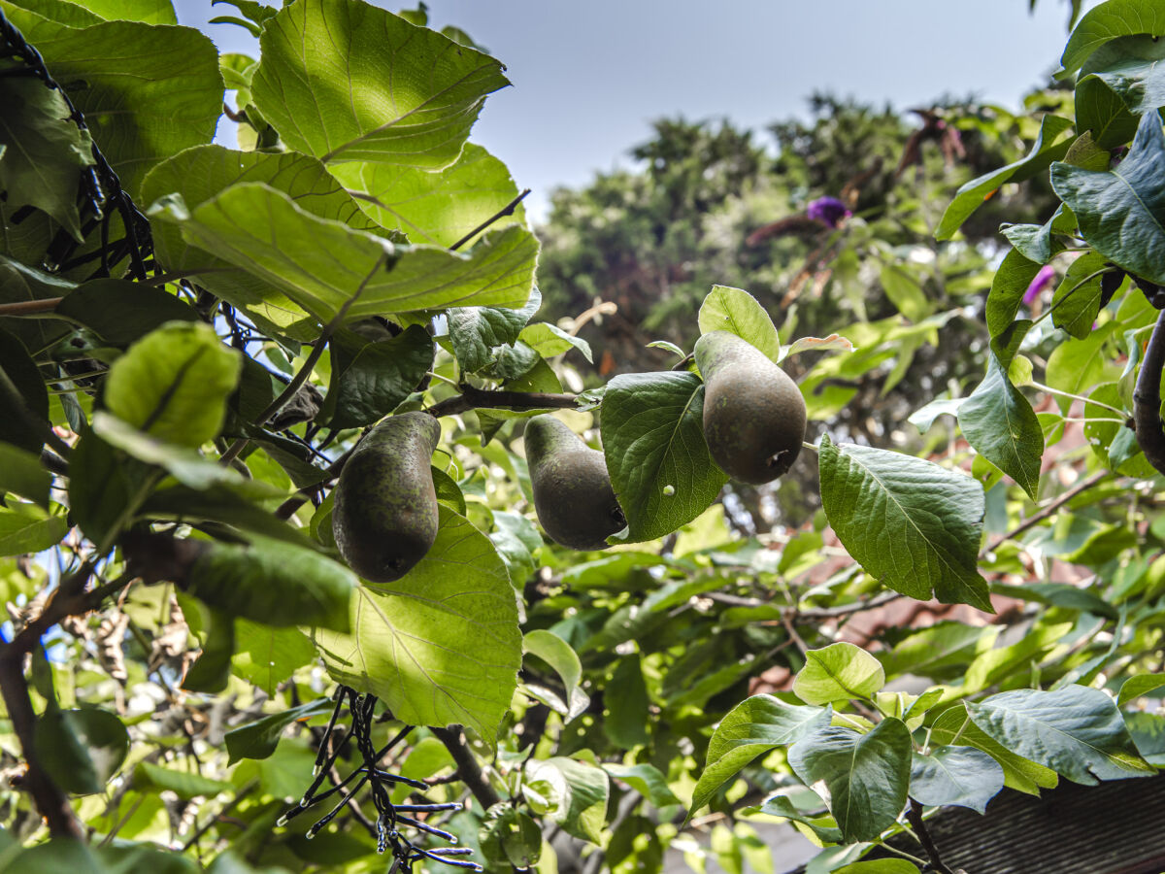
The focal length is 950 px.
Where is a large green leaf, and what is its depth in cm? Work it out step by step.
Position in the image: (351, 256)
Edges: (156, 215), (526, 287)
Span in the image = sqrt((526 - 156)**2 + (287 - 215)**2) = 377 px
Actual span ~ 18.0 cm
Distance from the camera = focal length * actual span / span in the image = 950 * 18.0 / 377 = 45.4 cm
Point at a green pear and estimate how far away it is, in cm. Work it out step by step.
Position in the image: (388, 497)
Edges: (369, 582), (407, 413)
Span in the image = sqrt((407 - 369)**2 + (582 - 413)**2) = 173 px
Actual span ~ 8.8 cm
Distance from the camera = focal length * actual span / span in the image = 950 * 8.8 / 173 = 48.3 cm
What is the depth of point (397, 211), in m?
0.689
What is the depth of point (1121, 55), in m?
0.672
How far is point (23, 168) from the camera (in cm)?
52.8
